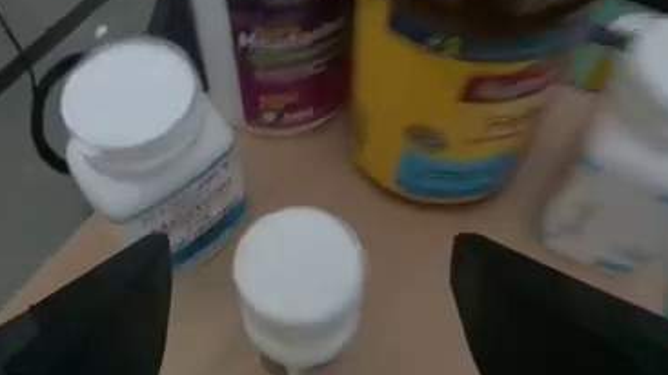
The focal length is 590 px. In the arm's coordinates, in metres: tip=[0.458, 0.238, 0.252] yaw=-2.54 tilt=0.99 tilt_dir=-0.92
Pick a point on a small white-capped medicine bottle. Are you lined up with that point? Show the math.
Small white-capped medicine bottle: at (297, 253)
Going straight down, the gripper lands at: (316, 368)
Gap right in the picture ~ -0.003 m
Gap up in the picture ~ 0.022 m
Picture right, in the arm's axes = (cos(yaw), sin(yaw)) = (cos(-2.54), sin(-2.54)) = (-0.824, -0.566)
Picture up, in the arm's axes = (-sin(yaw), cos(yaw)) = (0.566, -0.824)
Move = gap right * picture right + gap up * picture up = -0.003 * (-0.824, -0.566) + 0.022 * (0.566, -0.824) = (0.015, -0.016) m
Target = tip + move = (0.458, 0.238) + (0.015, -0.016) = (0.473, 0.222) m
Distance to move = sqrt(0.015**2 + (-0.016)**2) = 0.022 m
Lined up (within 0.02 m)? 0.022 >= 0.02, so no
